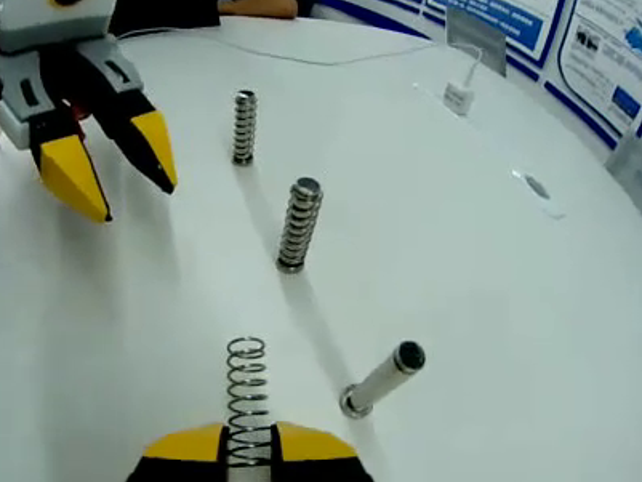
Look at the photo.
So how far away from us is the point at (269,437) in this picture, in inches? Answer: 5.0 in
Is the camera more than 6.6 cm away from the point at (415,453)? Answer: Yep
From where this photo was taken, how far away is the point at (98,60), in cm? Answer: 15.1 cm
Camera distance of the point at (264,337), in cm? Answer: 15.9 cm
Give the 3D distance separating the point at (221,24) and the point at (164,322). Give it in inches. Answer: 26.0 in
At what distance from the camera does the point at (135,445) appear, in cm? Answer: 10.7 cm
